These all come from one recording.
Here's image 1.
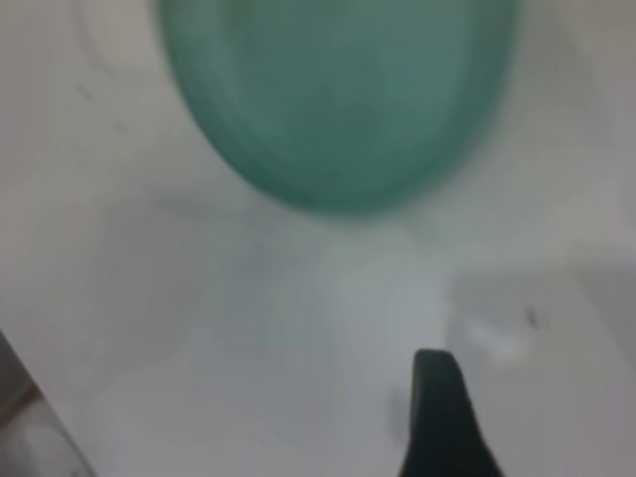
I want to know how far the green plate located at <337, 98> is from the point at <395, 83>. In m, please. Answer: 0.031 m
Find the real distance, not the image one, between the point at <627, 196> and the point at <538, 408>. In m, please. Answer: 0.113 m
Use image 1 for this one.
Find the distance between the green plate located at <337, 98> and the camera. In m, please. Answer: 0.324 m
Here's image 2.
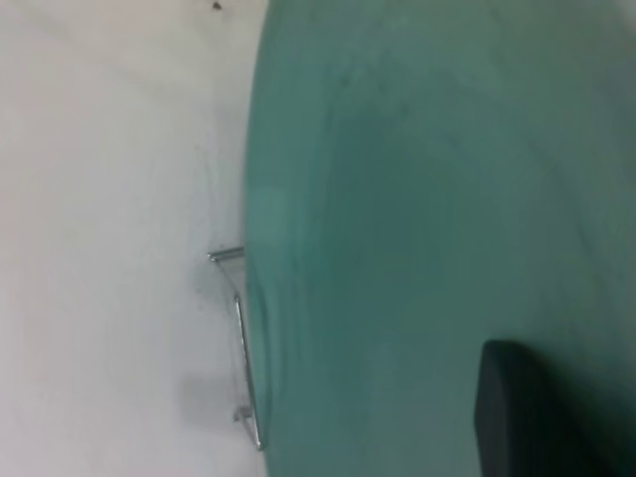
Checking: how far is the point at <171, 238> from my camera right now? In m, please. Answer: 0.317 m
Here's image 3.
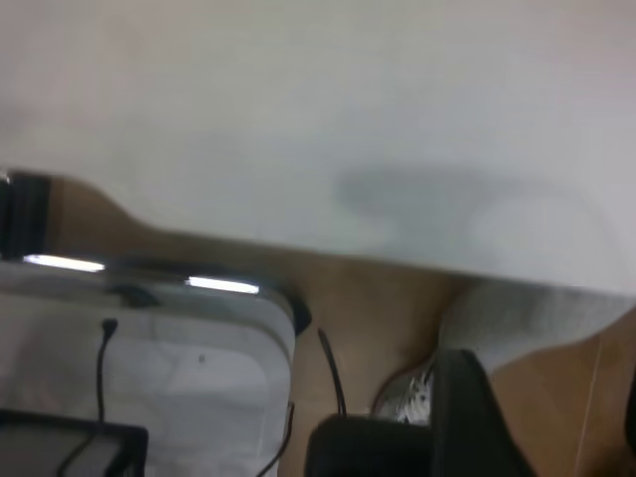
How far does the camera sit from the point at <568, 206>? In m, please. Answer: 0.381 m
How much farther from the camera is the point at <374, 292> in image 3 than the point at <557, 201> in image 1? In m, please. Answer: 0.878 m
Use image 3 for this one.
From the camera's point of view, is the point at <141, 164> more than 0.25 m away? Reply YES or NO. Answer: YES
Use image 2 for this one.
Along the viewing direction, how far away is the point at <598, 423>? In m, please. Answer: 0.112 m
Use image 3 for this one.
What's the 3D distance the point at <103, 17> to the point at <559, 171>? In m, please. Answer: 0.296 m
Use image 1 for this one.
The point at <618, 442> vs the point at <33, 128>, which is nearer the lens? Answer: the point at <618, 442>
